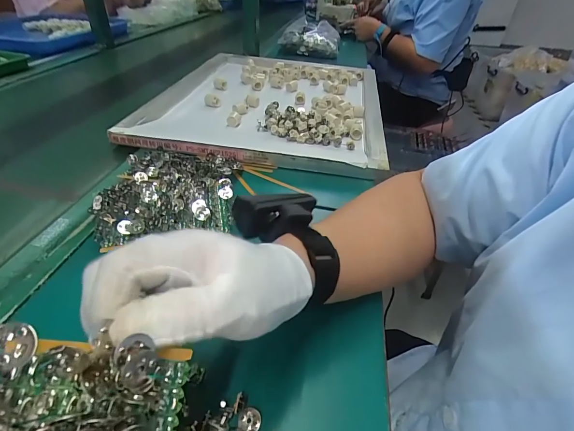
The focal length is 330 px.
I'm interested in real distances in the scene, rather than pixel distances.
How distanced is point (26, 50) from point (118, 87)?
36.4 cm

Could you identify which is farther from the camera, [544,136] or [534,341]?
[544,136]

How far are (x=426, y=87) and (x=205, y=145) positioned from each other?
1186mm

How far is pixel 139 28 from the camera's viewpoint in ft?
4.155

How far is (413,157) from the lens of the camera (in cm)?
113.4

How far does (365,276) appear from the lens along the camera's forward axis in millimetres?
275

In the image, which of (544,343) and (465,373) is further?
(465,373)

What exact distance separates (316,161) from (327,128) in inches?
3.76

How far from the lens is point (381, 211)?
29.4 centimetres

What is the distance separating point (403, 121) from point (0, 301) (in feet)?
4.606

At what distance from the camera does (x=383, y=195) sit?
1.060 feet

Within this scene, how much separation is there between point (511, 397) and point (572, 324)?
49 millimetres

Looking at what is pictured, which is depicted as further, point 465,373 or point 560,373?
point 465,373

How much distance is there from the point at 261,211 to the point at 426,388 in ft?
0.696

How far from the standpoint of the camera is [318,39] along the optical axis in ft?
3.324

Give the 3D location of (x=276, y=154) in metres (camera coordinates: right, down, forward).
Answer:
(-0.015, -0.086, 0.465)

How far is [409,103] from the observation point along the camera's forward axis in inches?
54.05

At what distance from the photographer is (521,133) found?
245mm

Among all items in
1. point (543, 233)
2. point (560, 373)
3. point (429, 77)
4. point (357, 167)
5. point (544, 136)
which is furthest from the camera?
point (429, 77)

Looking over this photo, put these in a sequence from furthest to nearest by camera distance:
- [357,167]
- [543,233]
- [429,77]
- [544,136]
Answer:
1. [429,77]
2. [357,167]
3. [544,136]
4. [543,233]

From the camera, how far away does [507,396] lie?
177 millimetres

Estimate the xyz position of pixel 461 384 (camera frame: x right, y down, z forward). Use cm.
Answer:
(10.8, 10.5, 20.4)

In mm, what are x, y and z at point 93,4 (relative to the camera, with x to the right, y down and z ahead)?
(-529, -575, 899)
